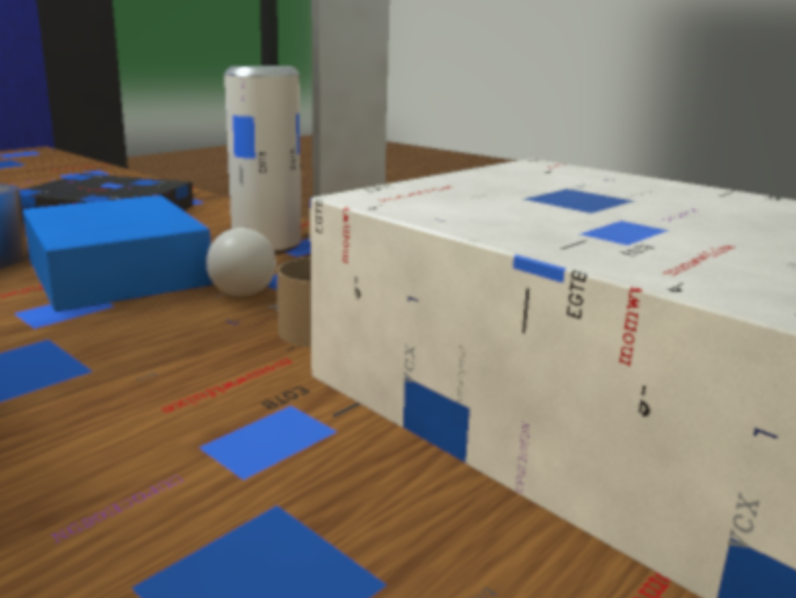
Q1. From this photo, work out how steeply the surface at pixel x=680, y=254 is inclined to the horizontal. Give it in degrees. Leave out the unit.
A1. 0

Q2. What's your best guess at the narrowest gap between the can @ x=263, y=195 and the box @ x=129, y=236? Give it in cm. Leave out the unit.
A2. 4.1

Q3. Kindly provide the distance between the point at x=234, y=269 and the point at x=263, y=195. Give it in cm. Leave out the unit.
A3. 10.4

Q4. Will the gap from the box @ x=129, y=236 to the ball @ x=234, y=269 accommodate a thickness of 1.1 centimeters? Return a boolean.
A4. false

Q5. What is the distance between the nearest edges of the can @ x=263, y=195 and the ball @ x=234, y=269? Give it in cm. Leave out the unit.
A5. 5.9

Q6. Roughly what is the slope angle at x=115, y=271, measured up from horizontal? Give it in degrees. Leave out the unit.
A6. 90

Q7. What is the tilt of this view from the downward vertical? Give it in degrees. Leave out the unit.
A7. 69

